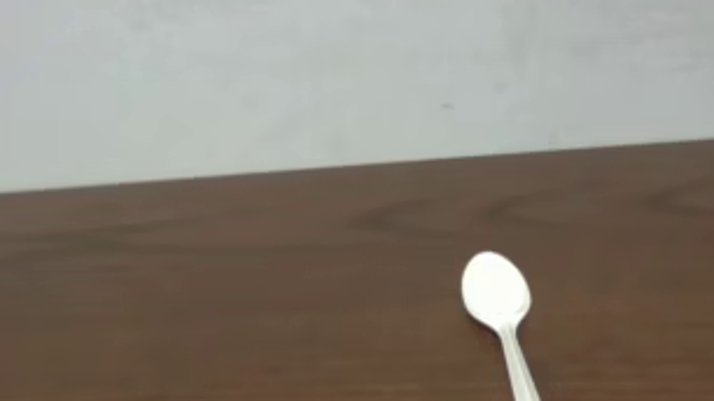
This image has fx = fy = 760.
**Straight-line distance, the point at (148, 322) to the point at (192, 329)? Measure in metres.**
0.030

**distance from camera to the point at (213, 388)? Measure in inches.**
15.3

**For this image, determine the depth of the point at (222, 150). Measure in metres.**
0.614

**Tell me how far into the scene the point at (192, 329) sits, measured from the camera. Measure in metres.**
0.439

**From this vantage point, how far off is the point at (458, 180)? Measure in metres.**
0.575

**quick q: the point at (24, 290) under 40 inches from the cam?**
Yep.

